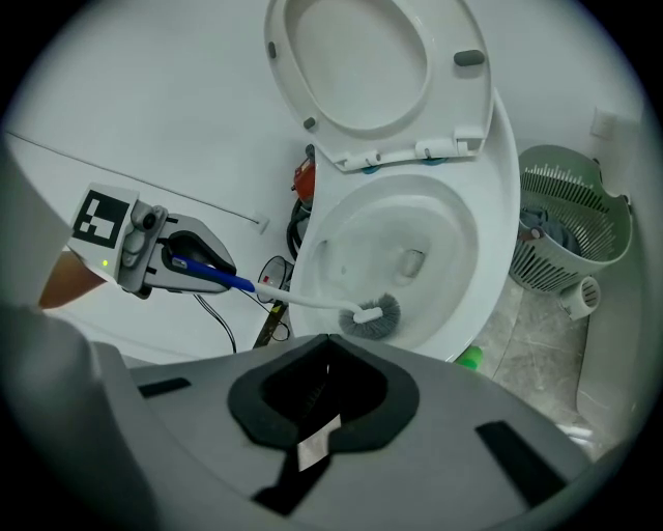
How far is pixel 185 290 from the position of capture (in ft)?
0.455

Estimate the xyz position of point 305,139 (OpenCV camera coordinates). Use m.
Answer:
(-0.155, -0.721, 0.788)

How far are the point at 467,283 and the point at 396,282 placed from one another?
0.257m

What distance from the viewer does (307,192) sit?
60.4cm

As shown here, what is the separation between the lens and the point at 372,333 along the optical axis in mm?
259

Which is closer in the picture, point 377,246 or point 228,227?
point 377,246

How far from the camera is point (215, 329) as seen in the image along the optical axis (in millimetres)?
700

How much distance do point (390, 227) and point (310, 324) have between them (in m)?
0.306

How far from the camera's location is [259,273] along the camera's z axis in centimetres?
81.0

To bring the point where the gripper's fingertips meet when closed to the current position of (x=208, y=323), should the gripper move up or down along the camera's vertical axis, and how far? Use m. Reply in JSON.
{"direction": "down", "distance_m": 0.274}

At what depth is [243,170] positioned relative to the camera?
24.98 inches

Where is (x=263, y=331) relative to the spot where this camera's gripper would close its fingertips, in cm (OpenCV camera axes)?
(-40.7, 37.8, 76.2)

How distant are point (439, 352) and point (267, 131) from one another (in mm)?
1024

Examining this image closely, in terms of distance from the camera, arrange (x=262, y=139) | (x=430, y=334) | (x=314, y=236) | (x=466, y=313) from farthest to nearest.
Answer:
1. (x=262, y=139)
2. (x=314, y=236)
3. (x=430, y=334)
4. (x=466, y=313)

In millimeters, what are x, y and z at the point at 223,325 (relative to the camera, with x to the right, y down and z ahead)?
(-582, 346, 712)

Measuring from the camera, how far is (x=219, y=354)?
0.726m

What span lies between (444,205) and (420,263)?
196 mm

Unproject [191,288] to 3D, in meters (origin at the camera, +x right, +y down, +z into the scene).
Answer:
(-0.160, 0.032, 0.142)

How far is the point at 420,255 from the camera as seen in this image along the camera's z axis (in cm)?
41.5

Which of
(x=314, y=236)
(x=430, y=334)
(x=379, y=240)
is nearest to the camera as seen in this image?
(x=430, y=334)

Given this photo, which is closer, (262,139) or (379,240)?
(379,240)

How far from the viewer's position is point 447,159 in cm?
21.0

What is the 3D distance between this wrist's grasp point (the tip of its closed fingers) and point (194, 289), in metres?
0.156

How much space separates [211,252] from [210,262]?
0.021 metres

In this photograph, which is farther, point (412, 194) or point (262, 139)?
point (262, 139)

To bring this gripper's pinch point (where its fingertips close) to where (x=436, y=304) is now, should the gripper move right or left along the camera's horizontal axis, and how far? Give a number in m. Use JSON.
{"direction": "right", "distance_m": 0.185}

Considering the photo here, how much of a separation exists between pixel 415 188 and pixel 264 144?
2.541ft
